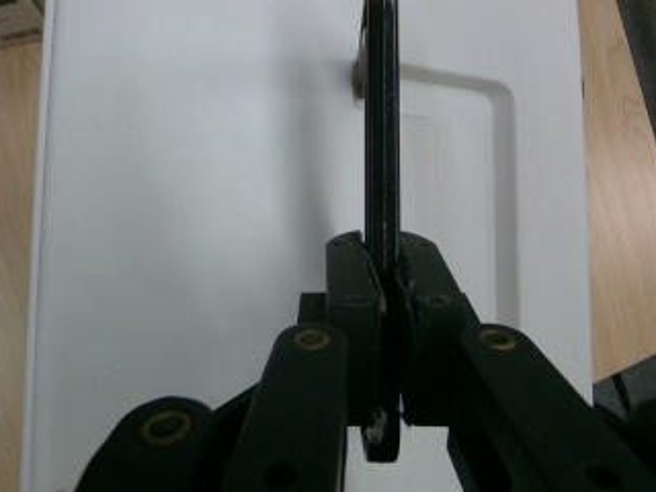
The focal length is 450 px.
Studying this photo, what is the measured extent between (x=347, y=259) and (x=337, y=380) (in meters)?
0.036

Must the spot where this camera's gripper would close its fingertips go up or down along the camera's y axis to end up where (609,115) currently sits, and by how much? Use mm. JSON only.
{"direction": "up", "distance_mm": 120}

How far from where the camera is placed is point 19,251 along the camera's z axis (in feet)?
0.906

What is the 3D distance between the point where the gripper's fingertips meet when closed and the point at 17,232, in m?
0.261

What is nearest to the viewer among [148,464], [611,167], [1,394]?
[148,464]

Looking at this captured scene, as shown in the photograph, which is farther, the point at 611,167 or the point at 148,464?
the point at 611,167

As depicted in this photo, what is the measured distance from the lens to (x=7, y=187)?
10.86 inches

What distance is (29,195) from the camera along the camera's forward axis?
10.98 inches

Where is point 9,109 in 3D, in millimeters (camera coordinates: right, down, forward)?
(-196, -84, 278)

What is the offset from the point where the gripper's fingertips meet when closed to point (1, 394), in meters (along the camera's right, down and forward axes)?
(-0.208, 0.083, 0.159)

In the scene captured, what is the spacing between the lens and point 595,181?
0.373 m

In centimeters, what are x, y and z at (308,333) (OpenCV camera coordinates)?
(-0.3, 1.4, 7.4)

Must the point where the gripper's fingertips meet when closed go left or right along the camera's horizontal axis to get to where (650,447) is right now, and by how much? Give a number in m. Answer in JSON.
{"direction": "right", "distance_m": 0.028}

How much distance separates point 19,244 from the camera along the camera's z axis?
0.907ft

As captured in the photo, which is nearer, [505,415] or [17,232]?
[505,415]

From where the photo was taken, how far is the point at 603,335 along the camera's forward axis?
0.369 meters

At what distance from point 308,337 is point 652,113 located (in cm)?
145.0

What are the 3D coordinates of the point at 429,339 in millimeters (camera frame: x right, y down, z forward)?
(18, 16, 77)

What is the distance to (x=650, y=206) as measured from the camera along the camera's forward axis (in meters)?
0.384

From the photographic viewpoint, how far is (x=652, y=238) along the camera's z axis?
384 millimetres

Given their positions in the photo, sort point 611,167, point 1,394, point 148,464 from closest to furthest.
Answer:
1. point 148,464
2. point 1,394
3. point 611,167

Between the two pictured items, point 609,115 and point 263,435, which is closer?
point 263,435

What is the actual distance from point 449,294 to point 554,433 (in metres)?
0.031

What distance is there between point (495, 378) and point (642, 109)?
437mm

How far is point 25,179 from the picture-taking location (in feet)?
0.914

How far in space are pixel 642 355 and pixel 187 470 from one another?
44.2cm

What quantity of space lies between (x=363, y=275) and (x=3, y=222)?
278 mm
